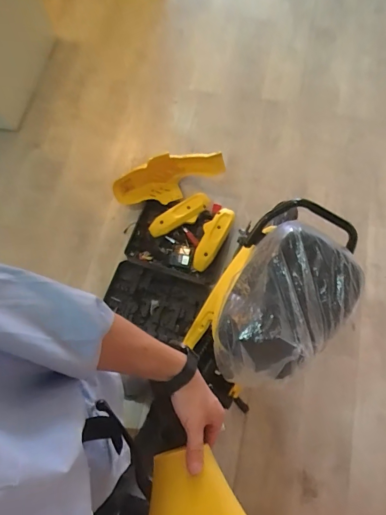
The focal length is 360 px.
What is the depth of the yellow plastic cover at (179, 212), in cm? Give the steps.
Edges: (149, 233), (209, 199)
Actual size ~ 30.5 cm
Apparent size = sqrt((209 - 149)**2 + (233 - 199)**2) = 69 px
Depth = focal length * actual size / apparent size = 360 * 30.5 / 69 = 159.1 cm
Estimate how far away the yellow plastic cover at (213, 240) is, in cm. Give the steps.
Edges: (226, 208), (195, 271)
Actual size ~ 30.6 cm
Apparent size = sqrt((226 - 195)**2 + (271 - 208)**2) = 70 px
Depth = focal length * actual size / apparent size = 360 * 30.6 / 70 = 157.4 cm
